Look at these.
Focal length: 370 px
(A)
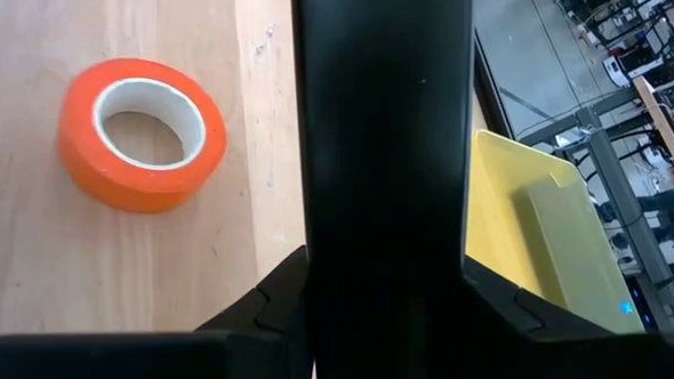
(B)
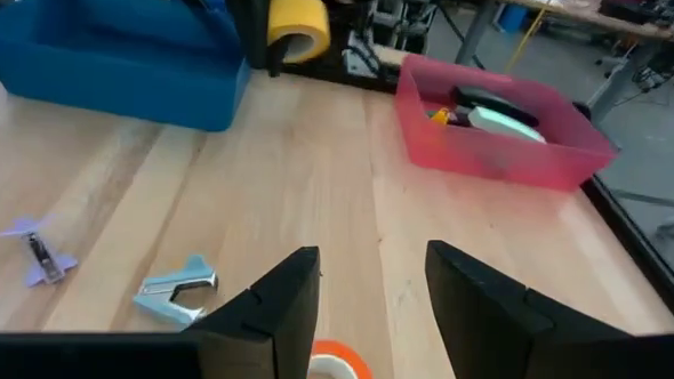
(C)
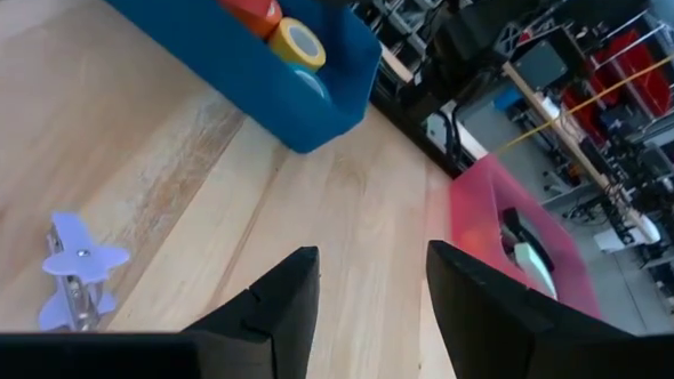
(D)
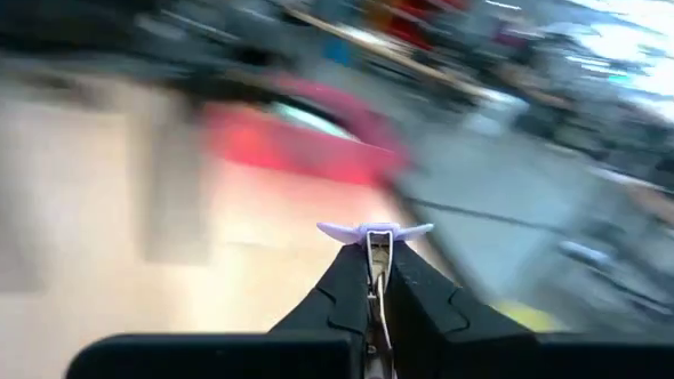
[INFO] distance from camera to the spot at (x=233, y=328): 27.1 cm
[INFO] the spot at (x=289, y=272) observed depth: 34.1 cm
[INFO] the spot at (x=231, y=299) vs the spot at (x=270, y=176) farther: the spot at (x=270, y=176)
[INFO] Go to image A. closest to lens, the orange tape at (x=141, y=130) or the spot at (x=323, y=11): the spot at (x=323, y=11)
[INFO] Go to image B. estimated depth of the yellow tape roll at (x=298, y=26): 25.9 cm
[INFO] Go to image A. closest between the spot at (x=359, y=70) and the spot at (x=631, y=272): the spot at (x=359, y=70)
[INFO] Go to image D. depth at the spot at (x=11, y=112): 34.4 cm
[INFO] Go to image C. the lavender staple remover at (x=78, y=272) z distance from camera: 15.3 cm
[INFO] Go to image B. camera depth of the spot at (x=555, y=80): 313.2 cm
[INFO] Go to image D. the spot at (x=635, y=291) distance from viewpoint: 223.3 cm
